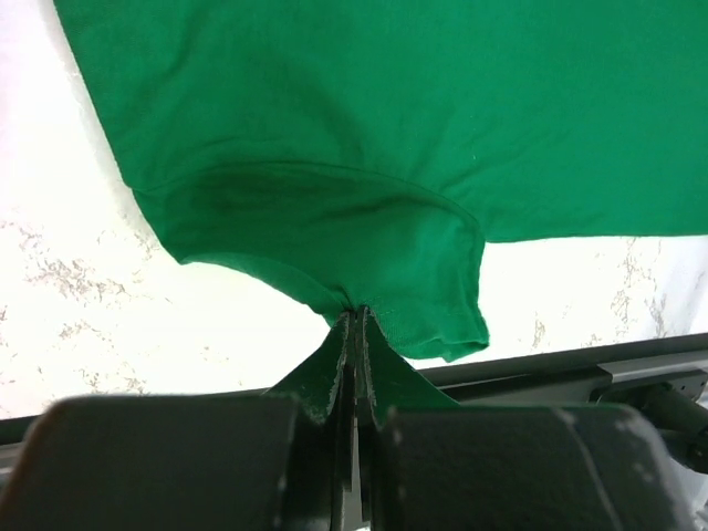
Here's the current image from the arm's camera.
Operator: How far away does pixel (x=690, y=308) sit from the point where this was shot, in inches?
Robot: That's 18.0 in.
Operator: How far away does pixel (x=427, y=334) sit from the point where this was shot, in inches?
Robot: That's 11.9 in.
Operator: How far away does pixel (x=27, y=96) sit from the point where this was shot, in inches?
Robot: That's 7.0 in.
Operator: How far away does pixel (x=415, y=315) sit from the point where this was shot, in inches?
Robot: That's 11.5 in.
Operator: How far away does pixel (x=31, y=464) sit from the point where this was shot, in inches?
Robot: That's 1.2 in.
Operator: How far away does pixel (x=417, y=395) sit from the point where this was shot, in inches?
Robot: That's 3.1 in.
